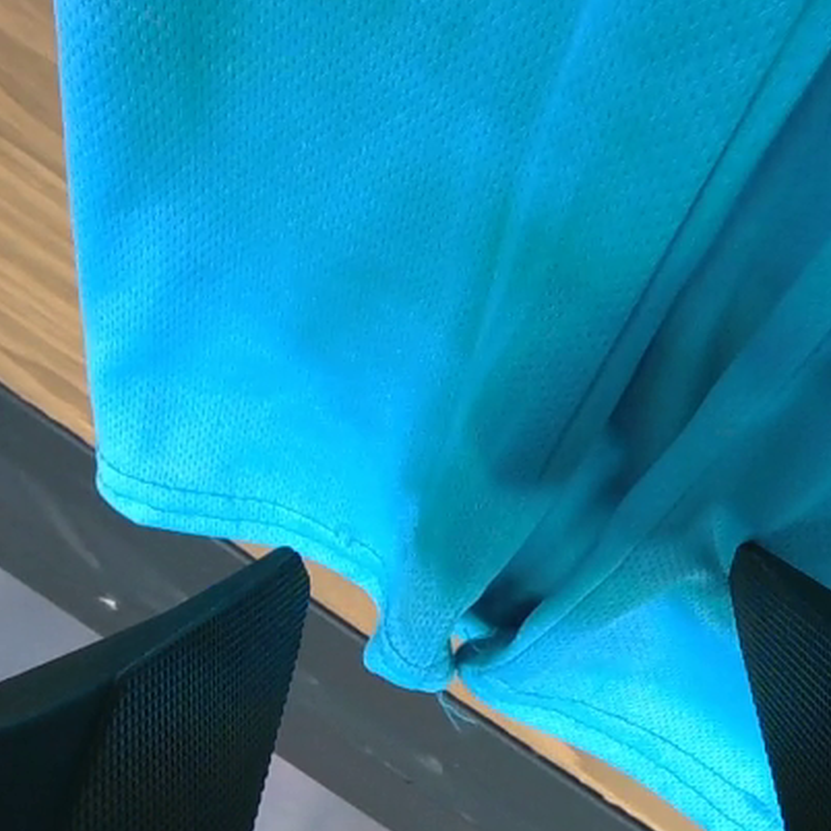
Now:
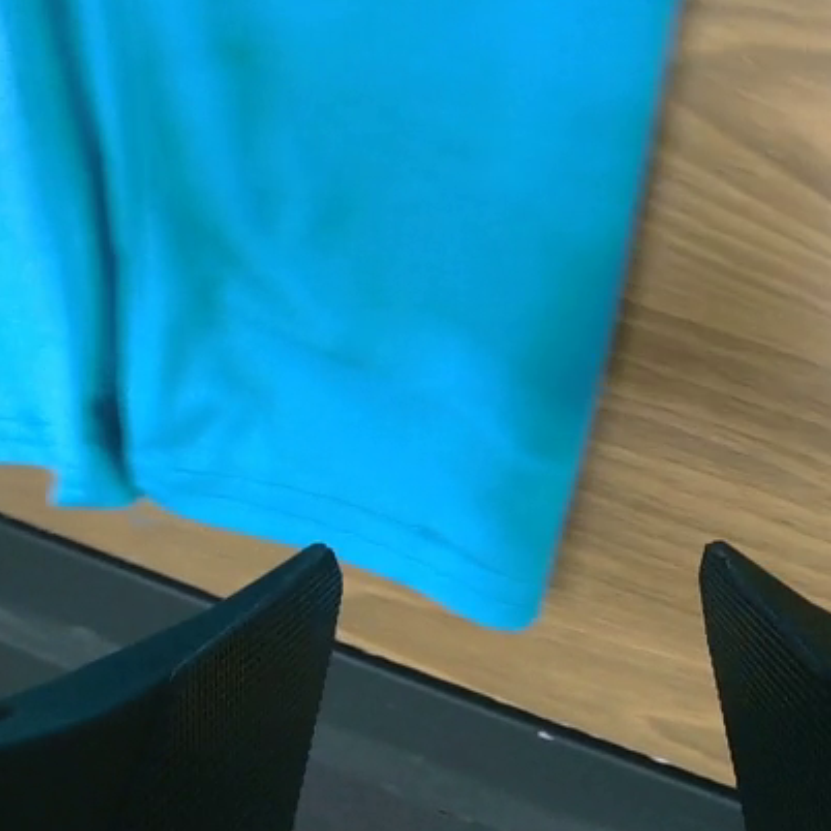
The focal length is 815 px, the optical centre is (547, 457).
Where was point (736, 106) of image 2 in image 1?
out of view
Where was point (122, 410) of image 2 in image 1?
[496, 621]
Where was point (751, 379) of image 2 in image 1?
out of view
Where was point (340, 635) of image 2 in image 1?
[579, 779]
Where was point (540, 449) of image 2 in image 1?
out of view
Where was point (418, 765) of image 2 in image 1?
out of view
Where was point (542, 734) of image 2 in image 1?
out of view
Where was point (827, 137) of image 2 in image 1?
out of view
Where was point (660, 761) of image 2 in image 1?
out of view
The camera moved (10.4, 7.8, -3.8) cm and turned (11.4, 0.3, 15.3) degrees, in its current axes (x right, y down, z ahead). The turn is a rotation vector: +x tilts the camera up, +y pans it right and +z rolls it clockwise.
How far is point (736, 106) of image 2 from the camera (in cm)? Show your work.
Match in image 1: out of view, so can't triangulate
Depth by eye ≈ 14.0 cm
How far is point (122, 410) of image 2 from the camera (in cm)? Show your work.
Match in image 1: (496, 621)
Lens distortion: small
Without the rotation = (496, 621) rotated by (-11.4, -0.3, -15.3) degrees = (559, 806)
Disparity in x = 559 - 122 = 437 px
Pixels from centre = 559 - 547 = 12 px
Depth = (focal length × move right - pixels from centre × move ahead) / disparity = (815 × 10.4 - 12 × (-3.8)) / 437 = (8476 - (-45.6)) / 437 = 8521.6 / 437 = 19.5 cm
